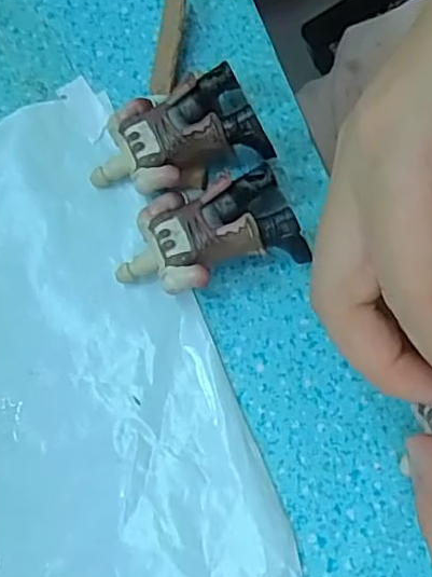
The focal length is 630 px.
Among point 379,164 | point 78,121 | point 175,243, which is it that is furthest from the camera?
point 78,121

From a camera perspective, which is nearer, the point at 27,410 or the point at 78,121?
the point at 27,410

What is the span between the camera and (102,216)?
221mm

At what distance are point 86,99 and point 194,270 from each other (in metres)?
0.083

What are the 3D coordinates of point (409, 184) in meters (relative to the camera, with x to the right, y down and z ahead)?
(0.046, -0.024, 0.146)

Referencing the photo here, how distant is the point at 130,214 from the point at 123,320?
3.7 cm

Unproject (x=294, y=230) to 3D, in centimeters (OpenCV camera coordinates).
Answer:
(2.5, -1.9, 20.0)

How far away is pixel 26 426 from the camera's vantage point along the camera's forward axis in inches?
8.20

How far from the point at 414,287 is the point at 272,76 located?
11.5 centimetres

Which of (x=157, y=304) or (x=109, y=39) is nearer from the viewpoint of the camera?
(x=157, y=304)

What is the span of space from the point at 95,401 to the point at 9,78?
0.122 meters

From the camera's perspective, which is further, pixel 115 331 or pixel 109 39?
pixel 109 39

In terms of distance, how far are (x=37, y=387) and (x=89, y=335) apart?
0.023 m

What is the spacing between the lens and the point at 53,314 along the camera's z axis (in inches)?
8.44

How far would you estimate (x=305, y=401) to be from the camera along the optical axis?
8.18 inches

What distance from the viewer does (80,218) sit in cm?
22.1

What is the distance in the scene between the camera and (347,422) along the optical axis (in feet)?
0.675

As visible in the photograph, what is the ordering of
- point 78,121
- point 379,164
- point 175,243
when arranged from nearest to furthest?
point 379,164 → point 175,243 → point 78,121

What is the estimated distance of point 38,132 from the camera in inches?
9.03

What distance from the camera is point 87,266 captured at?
0.714 feet

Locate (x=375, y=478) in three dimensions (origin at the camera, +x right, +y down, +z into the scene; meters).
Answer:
(0.051, 0.060, 0.202)

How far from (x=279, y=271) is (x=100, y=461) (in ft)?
0.277

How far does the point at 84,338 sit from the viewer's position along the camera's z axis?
213 millimetres
